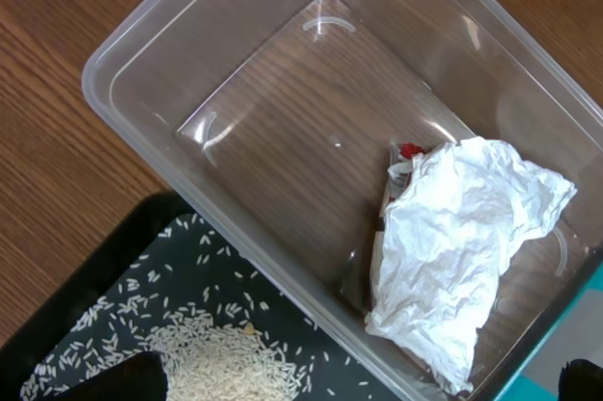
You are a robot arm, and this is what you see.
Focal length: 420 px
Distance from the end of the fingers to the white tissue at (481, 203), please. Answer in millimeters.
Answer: Approximately 203 mm.
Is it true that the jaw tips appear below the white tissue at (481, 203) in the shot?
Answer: Yes.
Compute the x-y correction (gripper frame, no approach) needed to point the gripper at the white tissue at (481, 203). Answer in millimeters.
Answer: Right by 78 mm; down by 33 mm.
